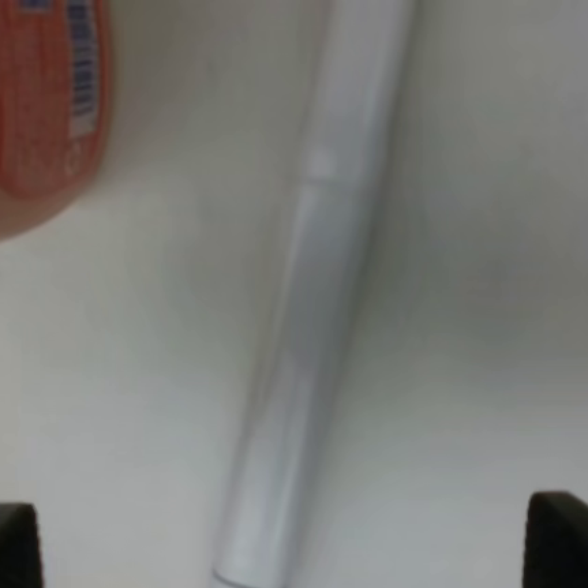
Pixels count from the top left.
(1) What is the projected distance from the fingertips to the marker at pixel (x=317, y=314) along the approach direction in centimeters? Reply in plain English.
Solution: Roughly 5.5cm.
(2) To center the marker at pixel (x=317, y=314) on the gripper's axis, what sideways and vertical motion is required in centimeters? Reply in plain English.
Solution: 0.8cm right and 1.5cm up should do it.
